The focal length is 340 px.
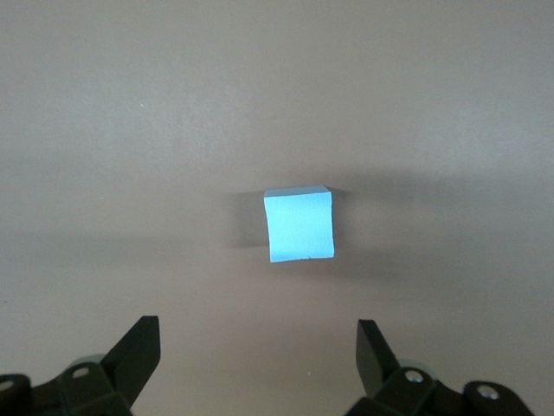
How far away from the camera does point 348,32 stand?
32.9 centimetres

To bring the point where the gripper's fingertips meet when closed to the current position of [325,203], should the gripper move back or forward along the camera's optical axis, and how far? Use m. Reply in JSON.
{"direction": "forward", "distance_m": 0.129}

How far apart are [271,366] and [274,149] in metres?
0.24

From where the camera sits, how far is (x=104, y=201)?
1.160ft

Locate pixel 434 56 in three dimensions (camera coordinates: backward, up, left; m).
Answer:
(-0.333, 0.155, -0.156)

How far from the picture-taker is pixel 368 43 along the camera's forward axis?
33.1cm

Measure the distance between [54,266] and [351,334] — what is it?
338 millimetres

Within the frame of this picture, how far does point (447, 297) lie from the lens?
0.37 metres

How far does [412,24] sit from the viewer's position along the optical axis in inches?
12.94

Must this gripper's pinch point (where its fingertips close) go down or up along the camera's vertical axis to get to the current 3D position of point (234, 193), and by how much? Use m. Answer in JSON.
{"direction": "up", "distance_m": 0.081}

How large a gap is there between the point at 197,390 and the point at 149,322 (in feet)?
0.98

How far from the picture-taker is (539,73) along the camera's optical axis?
13.25 inches

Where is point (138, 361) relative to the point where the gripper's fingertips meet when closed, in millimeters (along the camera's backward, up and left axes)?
(36, 4, 44)

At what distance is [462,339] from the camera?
38.0 cm

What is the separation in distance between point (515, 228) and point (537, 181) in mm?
54

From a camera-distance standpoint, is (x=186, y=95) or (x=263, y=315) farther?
(x=263, y=315)

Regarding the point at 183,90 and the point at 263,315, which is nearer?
the point at 183,90

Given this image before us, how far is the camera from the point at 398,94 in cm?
33.9

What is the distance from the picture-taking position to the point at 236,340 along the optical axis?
379 millimetres

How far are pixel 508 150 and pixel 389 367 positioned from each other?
1.082ft

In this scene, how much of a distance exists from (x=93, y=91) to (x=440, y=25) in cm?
35.3

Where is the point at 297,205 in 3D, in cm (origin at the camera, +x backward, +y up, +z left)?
(-29.3, 0.5, -1.5)

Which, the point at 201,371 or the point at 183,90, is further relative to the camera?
the point at 201,371

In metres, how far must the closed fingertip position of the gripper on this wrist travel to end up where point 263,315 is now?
0.22

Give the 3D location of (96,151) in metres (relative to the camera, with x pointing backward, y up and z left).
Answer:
(-0.346, 0.063, 0.190)
